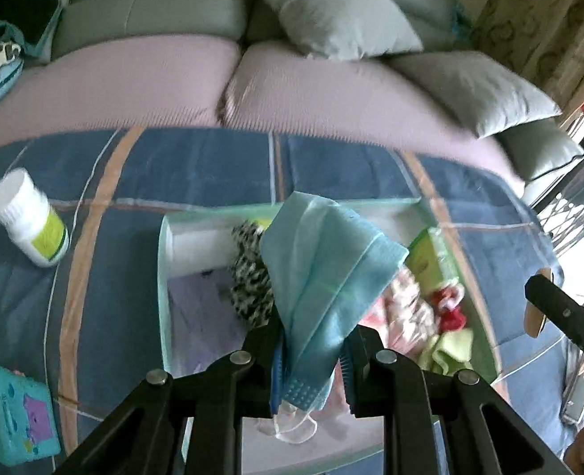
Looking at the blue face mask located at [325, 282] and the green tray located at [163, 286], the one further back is the green tray.
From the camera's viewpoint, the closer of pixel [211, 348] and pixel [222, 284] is pixel [211, 348].
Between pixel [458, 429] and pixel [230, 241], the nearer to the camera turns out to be pixel [458, 429].
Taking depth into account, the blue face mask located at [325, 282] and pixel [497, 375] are 25.0 centimeters apart.
